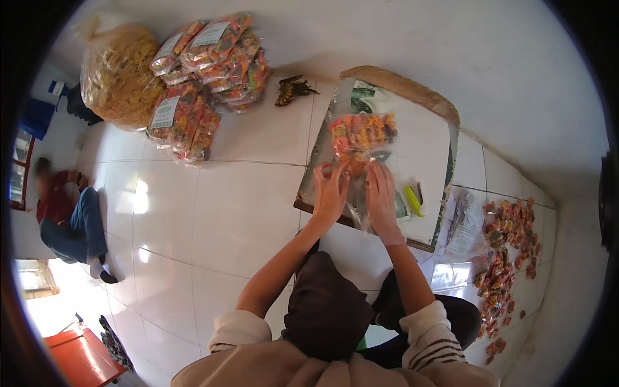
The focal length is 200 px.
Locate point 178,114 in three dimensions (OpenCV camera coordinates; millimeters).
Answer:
(-390, -252, 439)

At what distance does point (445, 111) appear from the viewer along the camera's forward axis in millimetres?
432

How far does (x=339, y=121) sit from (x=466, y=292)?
85.6 cm

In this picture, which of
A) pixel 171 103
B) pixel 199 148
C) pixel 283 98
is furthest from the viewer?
pixel 283 98

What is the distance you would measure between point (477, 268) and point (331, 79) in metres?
0.953

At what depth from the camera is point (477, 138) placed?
0.631 meters

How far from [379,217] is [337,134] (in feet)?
0.676

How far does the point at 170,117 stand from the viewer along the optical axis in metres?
0.426

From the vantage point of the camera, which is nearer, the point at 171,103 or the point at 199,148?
the point at 171,103

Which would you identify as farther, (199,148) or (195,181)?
(195,181)

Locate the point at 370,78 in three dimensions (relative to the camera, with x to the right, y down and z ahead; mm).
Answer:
(163, -342, 458)

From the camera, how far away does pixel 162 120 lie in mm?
423

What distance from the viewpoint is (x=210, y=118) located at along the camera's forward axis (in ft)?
2.007

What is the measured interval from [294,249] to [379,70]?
481 mm

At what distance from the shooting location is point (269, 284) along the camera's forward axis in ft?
1.005

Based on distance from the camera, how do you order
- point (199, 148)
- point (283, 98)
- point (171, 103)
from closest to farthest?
point (171, 103) → point (199, 148) → point (283, 98)

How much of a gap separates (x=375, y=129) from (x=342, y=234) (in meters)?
0.336

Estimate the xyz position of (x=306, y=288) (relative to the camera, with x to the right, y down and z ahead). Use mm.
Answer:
(-9, 130, 273)

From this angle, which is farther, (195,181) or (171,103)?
(195,181)

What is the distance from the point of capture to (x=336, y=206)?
0.401 m

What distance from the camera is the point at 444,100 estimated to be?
0.405m

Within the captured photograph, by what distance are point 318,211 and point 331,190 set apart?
51 mm

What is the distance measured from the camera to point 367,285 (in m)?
0.613
